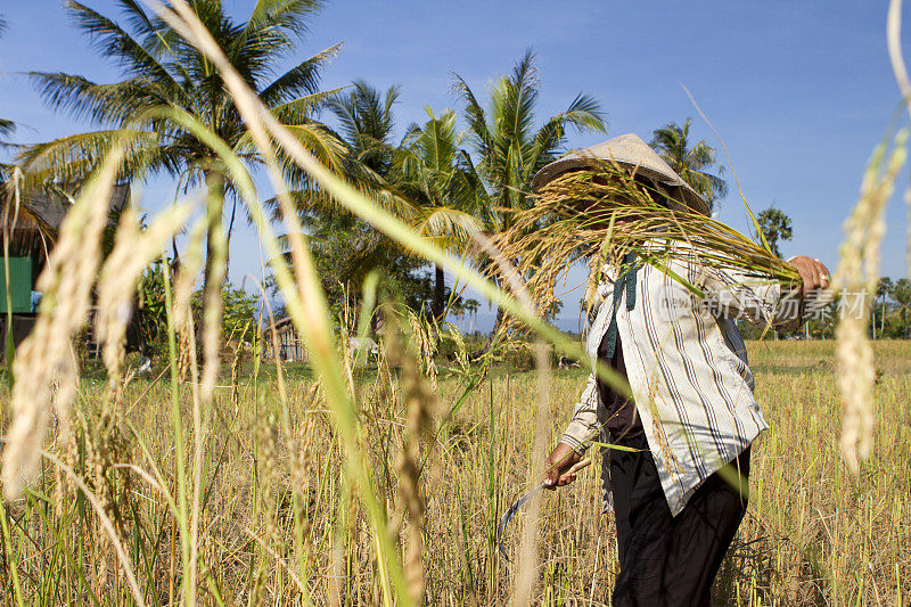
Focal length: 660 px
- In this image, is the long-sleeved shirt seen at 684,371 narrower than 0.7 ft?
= No.
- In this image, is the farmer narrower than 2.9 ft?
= Yes.
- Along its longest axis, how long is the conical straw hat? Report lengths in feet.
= 1.3
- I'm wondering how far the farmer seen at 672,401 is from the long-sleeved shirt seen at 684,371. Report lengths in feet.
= 0.3
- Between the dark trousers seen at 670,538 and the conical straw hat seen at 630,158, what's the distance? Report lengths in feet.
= 3.0
